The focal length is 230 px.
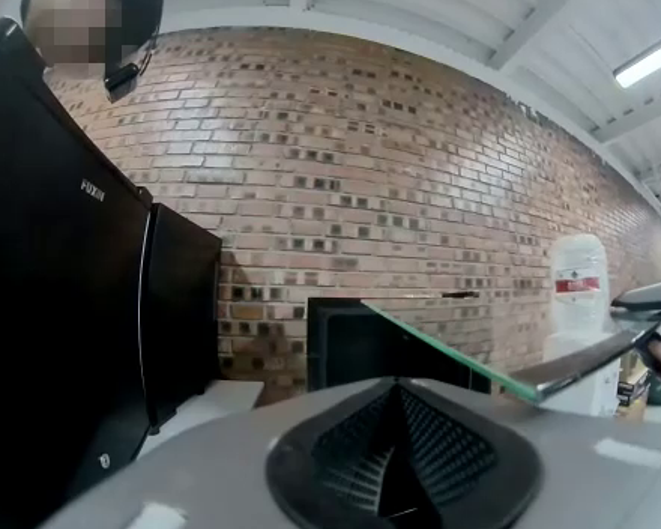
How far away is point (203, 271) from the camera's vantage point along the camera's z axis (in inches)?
25.98

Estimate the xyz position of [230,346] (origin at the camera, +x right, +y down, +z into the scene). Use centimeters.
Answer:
(-35.0, 27.4, 75.3)

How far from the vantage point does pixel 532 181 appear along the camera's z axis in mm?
966

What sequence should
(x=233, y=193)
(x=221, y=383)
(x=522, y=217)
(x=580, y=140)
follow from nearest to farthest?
(x=221, y=383), (x=233, y=193), (x=522, y=217), (x=580, y=140)

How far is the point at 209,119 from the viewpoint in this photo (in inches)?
32.92

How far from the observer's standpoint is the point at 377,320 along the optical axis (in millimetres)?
430

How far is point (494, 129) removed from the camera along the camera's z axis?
97.7 centimetres

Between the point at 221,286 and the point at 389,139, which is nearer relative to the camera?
the point at 221,286

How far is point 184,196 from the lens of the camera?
79.7 centimetres

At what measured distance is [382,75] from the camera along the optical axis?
0.939 meters

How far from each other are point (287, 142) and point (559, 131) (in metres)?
2.074

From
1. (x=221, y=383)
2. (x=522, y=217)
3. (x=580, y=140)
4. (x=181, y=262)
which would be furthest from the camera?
(x=580, y=140)

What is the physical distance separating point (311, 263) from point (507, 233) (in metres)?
0.947

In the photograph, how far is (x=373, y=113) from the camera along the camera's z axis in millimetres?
903

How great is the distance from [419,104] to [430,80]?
0.241 m

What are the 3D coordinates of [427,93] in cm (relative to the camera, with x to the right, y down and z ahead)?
(45.9, -91.0, 95.3)

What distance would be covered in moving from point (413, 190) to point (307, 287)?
1.910ft

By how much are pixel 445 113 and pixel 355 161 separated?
612mm

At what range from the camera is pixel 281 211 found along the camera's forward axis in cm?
82.0

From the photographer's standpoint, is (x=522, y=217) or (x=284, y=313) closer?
(x=284, y=313)

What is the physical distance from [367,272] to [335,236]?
175 millimetres

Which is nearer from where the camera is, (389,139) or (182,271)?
(182,271)

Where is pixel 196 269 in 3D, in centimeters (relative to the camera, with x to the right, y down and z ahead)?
(-37.7, 1.3, 61.9)
